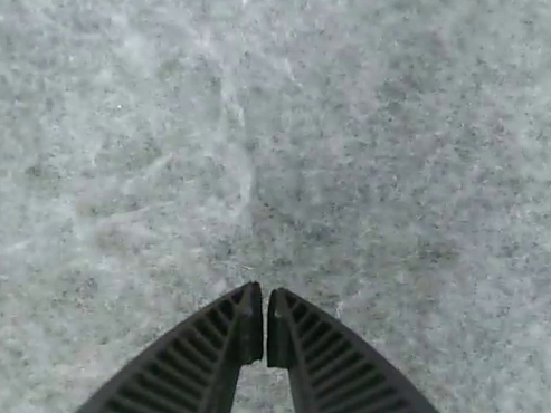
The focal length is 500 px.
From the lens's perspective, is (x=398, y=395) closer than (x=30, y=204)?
Yes

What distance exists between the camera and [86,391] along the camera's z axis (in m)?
0.156

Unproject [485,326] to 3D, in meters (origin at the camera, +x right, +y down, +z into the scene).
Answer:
(0.066, 0.038, 0.155)

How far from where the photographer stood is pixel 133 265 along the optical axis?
0.159 m

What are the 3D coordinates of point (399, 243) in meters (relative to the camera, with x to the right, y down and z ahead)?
(0.039, 0.012, 0.158)

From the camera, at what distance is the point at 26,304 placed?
6.28 inches

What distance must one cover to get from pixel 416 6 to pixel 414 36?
1.0cm

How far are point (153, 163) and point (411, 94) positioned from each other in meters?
0.086

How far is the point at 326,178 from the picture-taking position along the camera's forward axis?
0.160 meters

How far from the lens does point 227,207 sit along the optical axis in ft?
0.524

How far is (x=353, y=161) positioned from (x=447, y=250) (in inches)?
1.62

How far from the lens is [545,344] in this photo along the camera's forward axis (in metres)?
0.154

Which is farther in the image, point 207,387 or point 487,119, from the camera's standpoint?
point 487,119

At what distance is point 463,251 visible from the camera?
0.516 feet

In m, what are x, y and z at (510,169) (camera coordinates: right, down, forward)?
(0.076, -0.012, 0.159)

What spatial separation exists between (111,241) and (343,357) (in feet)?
0.294

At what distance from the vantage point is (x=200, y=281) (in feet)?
0.517

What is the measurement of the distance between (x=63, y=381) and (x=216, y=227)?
2.59 inches

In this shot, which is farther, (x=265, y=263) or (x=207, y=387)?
(x=265, y=263)

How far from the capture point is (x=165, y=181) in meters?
0.161

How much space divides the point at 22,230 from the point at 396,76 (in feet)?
0.419
